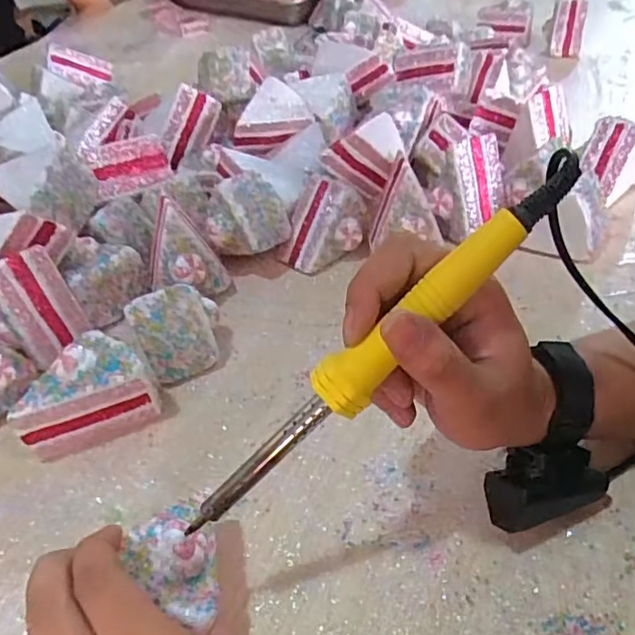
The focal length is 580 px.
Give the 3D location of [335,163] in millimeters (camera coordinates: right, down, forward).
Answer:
(20, -133, 549)

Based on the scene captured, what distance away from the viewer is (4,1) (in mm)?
1336

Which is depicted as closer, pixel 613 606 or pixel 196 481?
pixel 613 606

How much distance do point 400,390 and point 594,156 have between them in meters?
0.459

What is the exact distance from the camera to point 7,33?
1.403 meters

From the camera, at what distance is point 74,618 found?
225 mm

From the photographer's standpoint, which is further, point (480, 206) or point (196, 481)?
point (480, 206)

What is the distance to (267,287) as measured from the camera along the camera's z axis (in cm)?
57.2

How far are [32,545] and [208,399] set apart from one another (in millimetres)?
152

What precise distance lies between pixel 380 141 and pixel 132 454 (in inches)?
13.34

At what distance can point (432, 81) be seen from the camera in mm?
699

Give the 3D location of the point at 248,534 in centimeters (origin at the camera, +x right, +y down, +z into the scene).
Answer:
(-4.2, 13.6, 35.1)

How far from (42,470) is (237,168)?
0.330 m

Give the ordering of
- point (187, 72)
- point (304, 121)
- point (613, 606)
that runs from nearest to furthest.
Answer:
point (613, 606) → point (304, 121) → point (187, 72)

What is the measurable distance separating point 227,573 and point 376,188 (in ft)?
1.278

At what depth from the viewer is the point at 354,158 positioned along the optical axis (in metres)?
0.547

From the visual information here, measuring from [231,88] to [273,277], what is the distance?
0.756 ft

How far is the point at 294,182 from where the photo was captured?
61.1 centimetres

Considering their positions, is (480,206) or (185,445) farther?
(480,206)

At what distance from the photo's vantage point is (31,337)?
0.483 meters

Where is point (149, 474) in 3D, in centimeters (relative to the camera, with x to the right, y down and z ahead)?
(-11.4, 11.1, 40.5)

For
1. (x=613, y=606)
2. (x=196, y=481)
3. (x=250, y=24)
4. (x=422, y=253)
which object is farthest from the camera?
(x=250, y=24)

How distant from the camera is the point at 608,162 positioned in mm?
597
